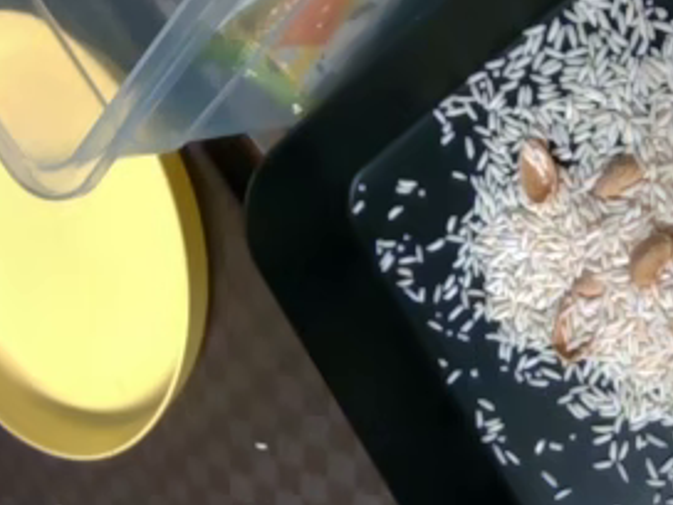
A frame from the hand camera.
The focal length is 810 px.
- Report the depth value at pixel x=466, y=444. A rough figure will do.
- Roughly 26 centimetres.
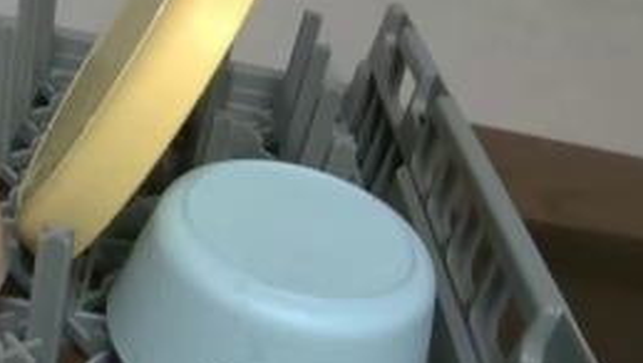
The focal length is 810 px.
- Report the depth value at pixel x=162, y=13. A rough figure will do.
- Roughly 25 centimetres.
